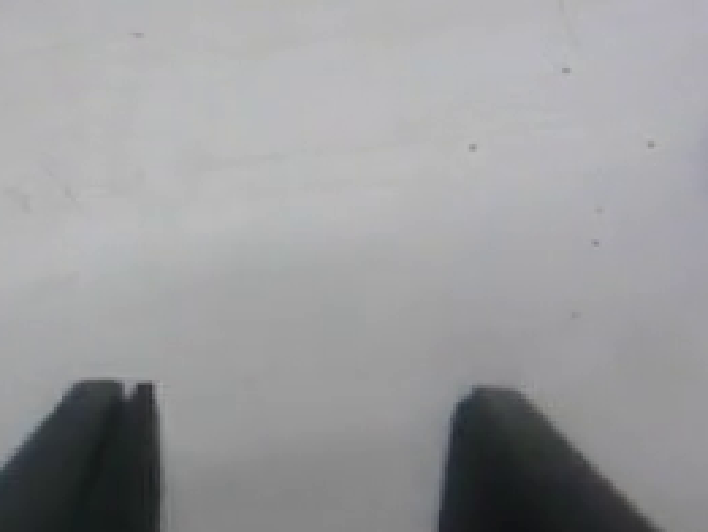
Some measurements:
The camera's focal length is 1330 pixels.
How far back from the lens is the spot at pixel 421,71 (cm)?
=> The camera is separated from the spot at pixel 421,71 by 26.3 centimetres.
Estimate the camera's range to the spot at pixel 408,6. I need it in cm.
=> The distance from the camera to the spot at pixel 408,6 is 26.2 centimetres.
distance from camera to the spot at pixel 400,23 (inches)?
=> From the viewpoint of this photo, the spot at pixel 400,23 is 10.3 inches away.
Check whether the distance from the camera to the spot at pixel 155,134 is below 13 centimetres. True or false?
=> False
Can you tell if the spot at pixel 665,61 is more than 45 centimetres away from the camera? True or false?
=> False
